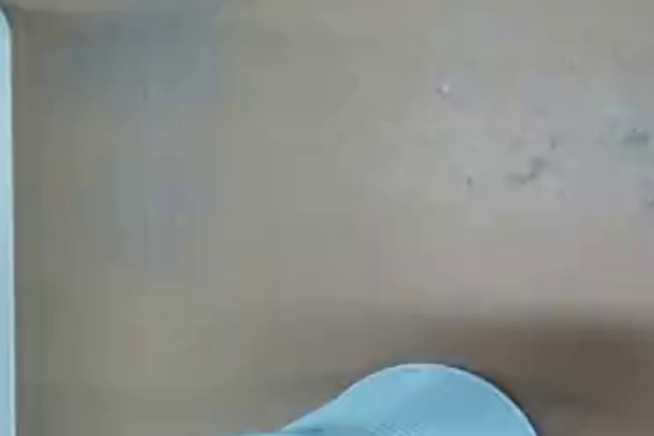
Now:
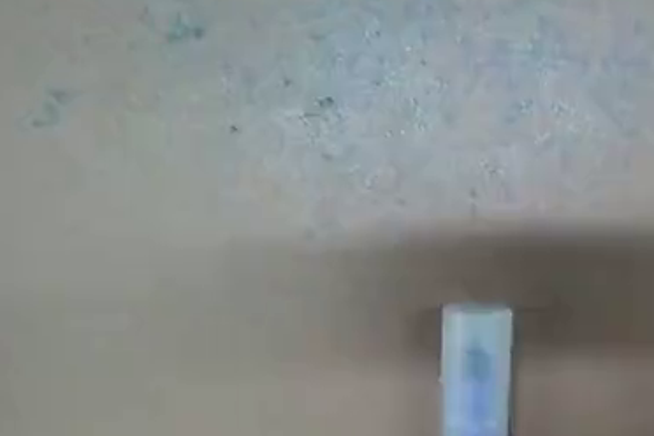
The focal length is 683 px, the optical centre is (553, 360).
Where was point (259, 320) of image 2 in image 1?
[636, 335]
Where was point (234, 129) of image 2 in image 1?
[653, 205]
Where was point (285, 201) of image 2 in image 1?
out of view
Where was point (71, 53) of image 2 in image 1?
[558, 141]
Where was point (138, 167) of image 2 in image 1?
[581, 220]
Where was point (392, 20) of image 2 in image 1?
out of view
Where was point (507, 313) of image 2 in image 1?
out of view
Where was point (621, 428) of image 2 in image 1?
out of view
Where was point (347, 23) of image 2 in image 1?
out of view
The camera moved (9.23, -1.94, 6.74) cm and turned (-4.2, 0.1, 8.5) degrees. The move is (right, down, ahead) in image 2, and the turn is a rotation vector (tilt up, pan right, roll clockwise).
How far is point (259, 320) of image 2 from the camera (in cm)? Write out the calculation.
In image 1: (636, 335)
Lens distortion: small
Corrected for the turn = (636, 335) rotated by (4.2, -0.1, -8.5) degrees = (627, 273)
Disparity in x = 627 − 259 = 368 px
Pixels from centre = 627 − 553 = 74 px
Depth = (focal length × move right − pixels from centre × move ahead) / disparity = (683 × 9.23 − 74 × 6.74) / 368 = (6304.09 − 498.76) / 368 = 5805.33 / 368 = 15.8 cm
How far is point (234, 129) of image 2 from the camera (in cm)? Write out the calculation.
In image 1: (653, 205)
Lens distortion: small
Corrected for the turn = (653, 205) rotated by (4.2, -0.1, -8.5) degrees = (626, 138)
Disparity in x = 626 − 234 = 392 px
Pixels from centre = 626 − 553 = 73 px
Depth = (focal length × move right − pixels from centre × move ahead) / disparity = (683 × 9.23 − 73 × 6.74) / 392 = (6304.09 − 492.02) / 392 = 5812.07 / 392 = 14.8 cm
